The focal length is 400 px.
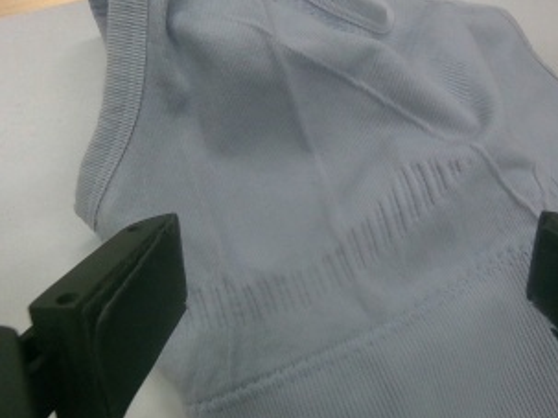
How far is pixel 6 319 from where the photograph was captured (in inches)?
6.34

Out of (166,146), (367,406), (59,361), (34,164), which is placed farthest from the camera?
(34,164)

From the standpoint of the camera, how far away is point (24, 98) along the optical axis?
217 millimetres

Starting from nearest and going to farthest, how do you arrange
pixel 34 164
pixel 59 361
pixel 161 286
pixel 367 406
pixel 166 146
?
pixel 59 361 < pixel 161 286 < pixel 367 406 < pixel 166 146 < pixel 34 164

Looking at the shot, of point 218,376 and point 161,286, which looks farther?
point 218,376

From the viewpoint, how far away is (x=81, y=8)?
0.847 feet

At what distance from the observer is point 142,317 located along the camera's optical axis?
7.8cm

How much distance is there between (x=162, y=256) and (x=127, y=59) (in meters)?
0.101

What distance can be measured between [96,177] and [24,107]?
90 mm

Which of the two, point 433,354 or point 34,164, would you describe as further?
point 34,164

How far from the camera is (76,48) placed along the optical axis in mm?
240

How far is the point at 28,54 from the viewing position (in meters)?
0.234

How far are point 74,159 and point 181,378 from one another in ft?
0.403

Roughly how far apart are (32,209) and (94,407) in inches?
5.81

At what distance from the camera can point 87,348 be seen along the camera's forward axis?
64 millimetres

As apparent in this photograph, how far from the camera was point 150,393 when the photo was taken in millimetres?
149

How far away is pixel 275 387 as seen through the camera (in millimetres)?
129

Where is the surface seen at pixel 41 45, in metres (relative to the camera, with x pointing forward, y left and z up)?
(0.239, 0.134, 0.093)

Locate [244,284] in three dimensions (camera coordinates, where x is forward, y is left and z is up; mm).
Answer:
(150, 12, -28)

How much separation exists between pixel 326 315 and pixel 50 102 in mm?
181

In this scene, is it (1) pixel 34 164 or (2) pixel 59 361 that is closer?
(2) pixel 59 361

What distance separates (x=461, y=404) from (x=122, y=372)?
109mm

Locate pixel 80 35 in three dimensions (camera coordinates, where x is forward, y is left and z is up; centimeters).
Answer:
(24.6, 11.6, 10.2)
